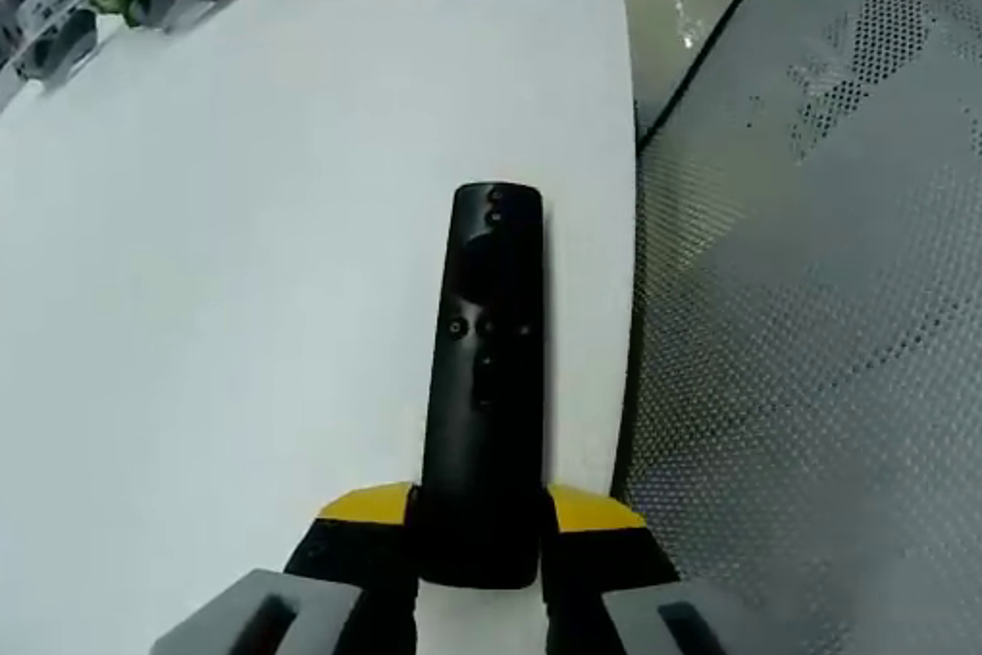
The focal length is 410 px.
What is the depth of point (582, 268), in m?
0.16
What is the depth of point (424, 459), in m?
0.11
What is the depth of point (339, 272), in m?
0.16
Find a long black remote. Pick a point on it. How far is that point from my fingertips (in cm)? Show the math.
Where the fingertips would meet: pixel (475, 438), depth ~ 12.4 cm
Long black remote: pixel (476, 509), depth ~ 9.8 cm
Ahead = object depth - fingertip depth = 9.8 - 12.4 = -2.6 cm
Right of the fingertips ~ 0.1 cm
Down from the fingertips ~ 1.1 cm
Distance = sqrt(ahead**2 + right**2 + down**2) = sqrt((-2.6)**2 + 0.1**2 + 1.1**2) = 2.8 cm
